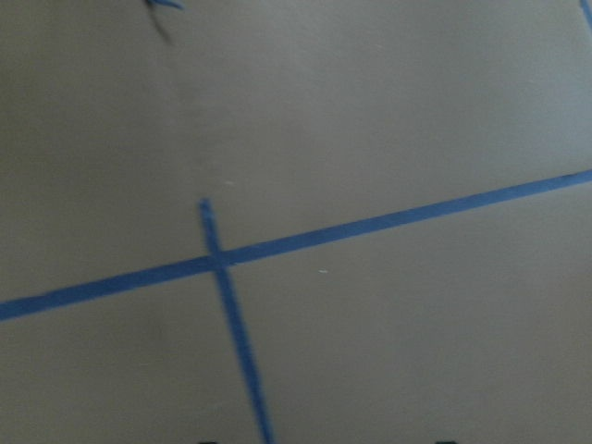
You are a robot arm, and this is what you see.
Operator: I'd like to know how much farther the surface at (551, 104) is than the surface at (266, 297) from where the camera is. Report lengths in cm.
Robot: Approx. 7.0 centimetres
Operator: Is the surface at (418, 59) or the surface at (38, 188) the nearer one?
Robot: The surface at (38, 188)
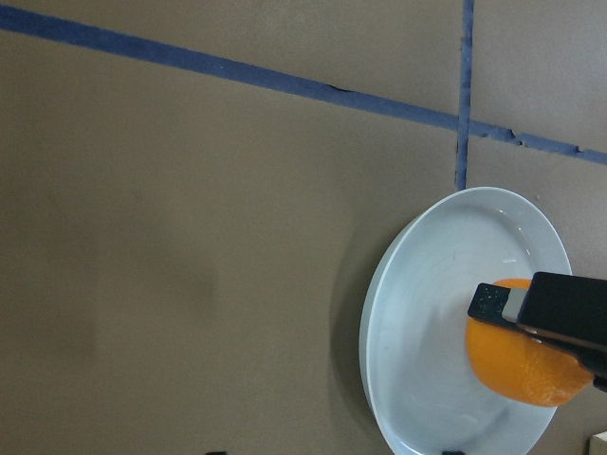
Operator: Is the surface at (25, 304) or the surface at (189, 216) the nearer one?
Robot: The surface at (25, 304)
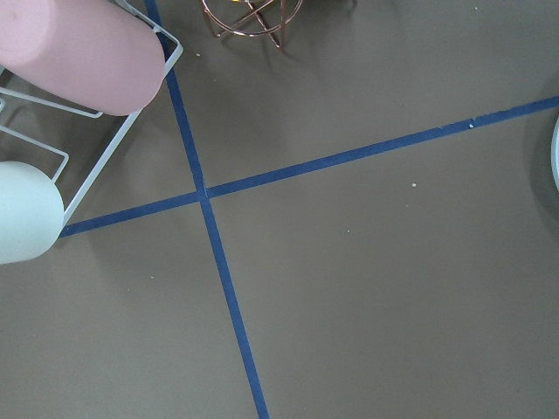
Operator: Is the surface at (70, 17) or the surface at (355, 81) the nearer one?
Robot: The surface at (70, 17)
